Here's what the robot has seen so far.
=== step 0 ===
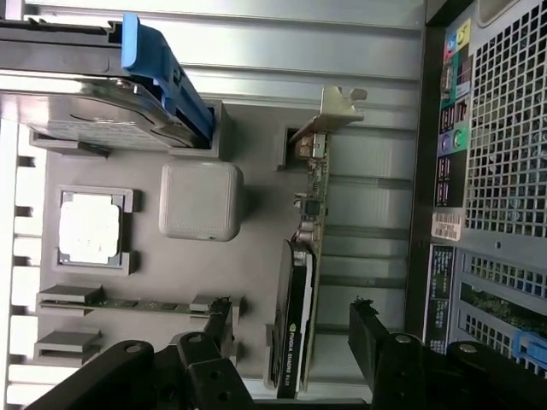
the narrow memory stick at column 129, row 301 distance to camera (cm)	25.4
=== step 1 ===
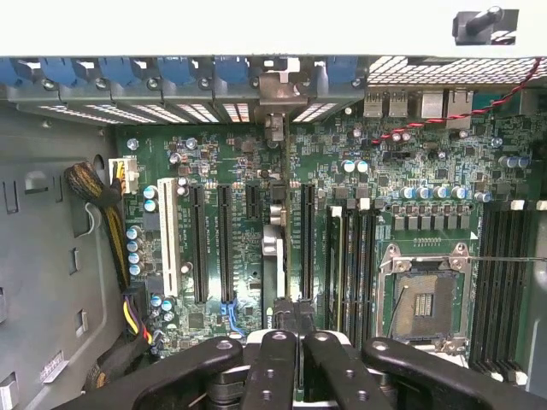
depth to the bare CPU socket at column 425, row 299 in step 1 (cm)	26.8
